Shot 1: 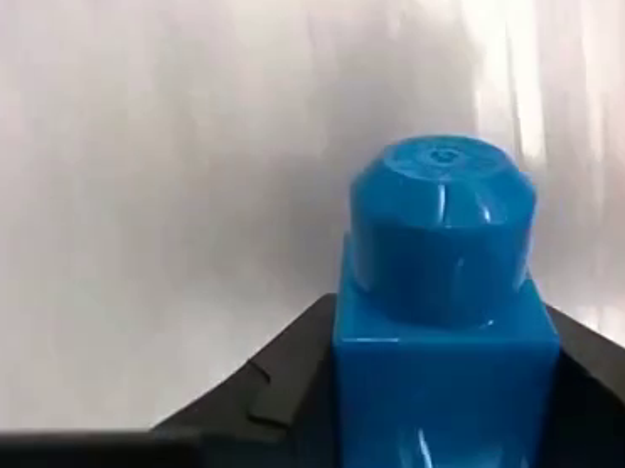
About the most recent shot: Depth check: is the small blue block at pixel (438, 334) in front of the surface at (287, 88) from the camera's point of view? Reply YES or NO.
YES
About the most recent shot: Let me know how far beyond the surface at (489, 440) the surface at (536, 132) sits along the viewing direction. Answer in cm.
3.3 cm
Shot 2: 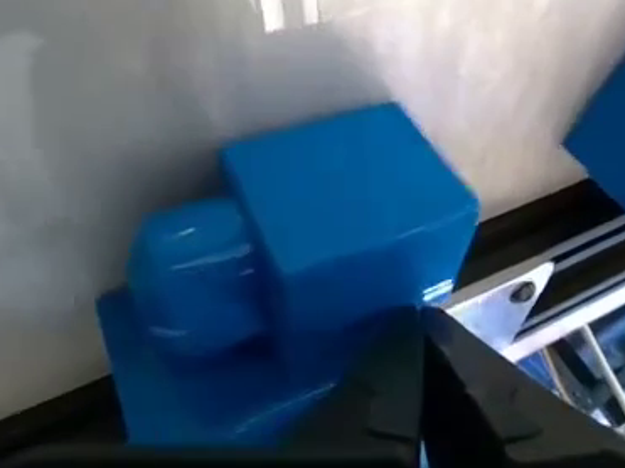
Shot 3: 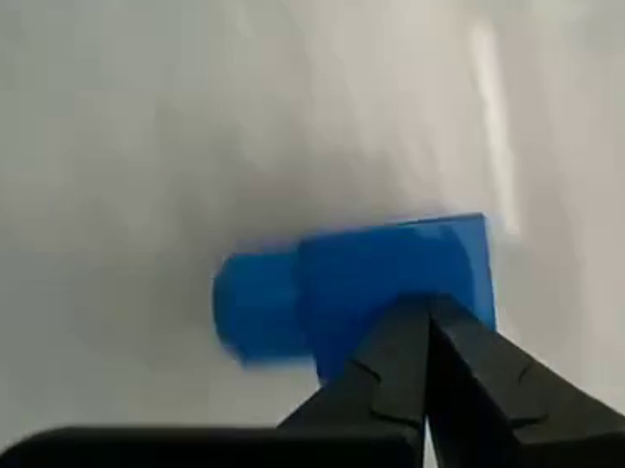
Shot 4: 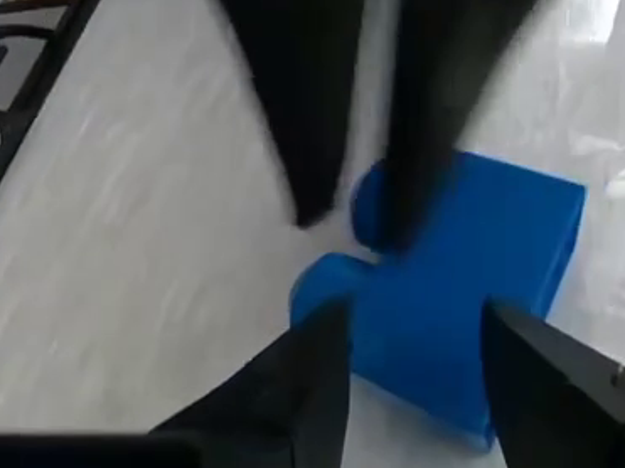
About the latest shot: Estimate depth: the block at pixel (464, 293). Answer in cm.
11.3 cm
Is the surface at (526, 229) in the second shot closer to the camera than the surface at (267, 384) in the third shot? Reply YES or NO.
NO
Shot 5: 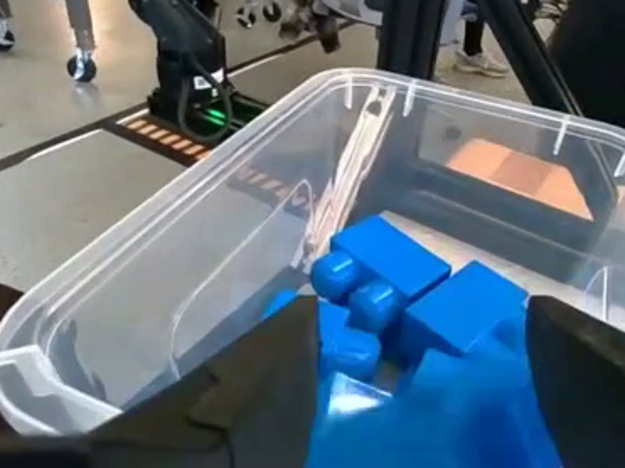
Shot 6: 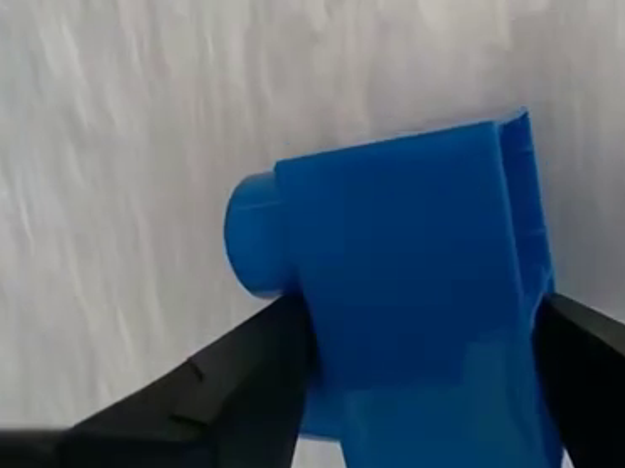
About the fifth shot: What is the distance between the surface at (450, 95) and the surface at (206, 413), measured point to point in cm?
27.5 cm
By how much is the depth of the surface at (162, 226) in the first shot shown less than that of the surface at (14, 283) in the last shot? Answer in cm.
3.3 cm
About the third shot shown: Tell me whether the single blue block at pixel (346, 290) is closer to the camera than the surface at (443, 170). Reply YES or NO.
YES
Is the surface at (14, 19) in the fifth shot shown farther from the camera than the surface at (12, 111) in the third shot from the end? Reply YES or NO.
YES
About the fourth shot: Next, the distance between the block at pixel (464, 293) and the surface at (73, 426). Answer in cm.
13.1 cm
